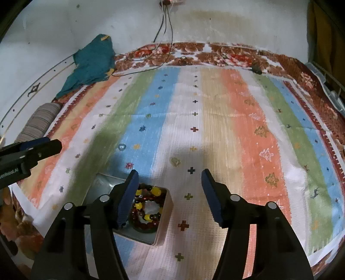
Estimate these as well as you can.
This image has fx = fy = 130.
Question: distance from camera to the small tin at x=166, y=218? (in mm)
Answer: 176 mm.

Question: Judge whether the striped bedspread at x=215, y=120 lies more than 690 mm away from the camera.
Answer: No.

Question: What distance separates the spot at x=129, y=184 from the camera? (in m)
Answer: 0.095 m.

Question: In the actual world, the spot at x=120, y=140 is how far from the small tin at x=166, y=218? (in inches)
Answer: 9.7 in.

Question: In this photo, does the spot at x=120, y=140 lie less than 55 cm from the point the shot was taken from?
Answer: Yes.

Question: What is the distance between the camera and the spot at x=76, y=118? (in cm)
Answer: 45.8 cm.

